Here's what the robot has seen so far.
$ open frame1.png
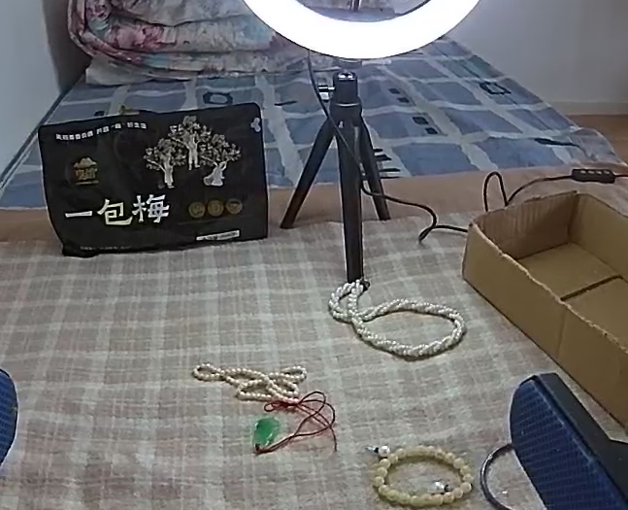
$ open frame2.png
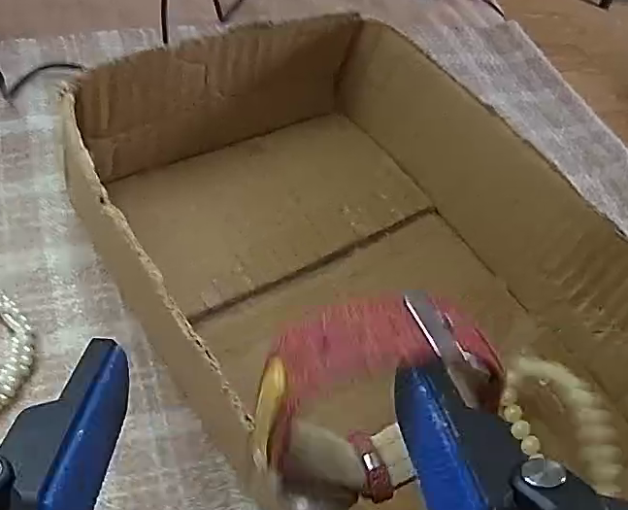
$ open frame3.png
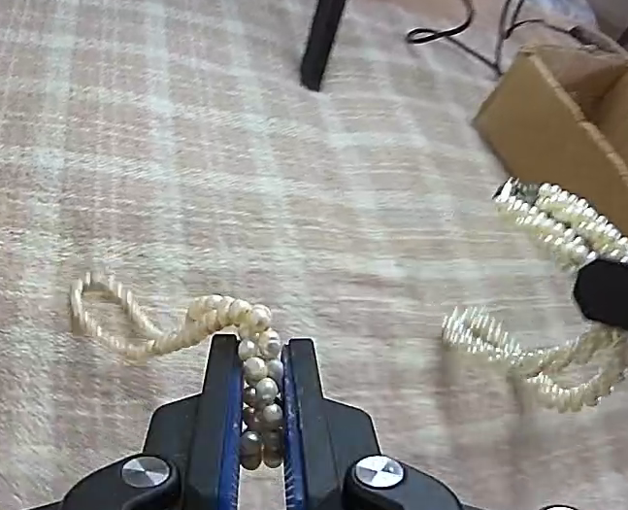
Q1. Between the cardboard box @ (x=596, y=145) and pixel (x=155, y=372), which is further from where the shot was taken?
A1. the cardboard box @ (x=596, y=145)

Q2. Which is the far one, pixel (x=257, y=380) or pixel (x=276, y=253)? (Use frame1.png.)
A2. pixel (x=276, y=253)

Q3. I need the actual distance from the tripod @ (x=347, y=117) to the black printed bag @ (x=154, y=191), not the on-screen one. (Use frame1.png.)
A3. 8.4 in

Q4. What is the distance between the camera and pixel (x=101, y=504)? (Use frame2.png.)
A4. 7.1 in

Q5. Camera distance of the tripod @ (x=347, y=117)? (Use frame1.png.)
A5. 22.4 in

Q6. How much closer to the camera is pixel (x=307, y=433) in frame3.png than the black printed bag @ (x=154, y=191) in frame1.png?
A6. 20.2 in

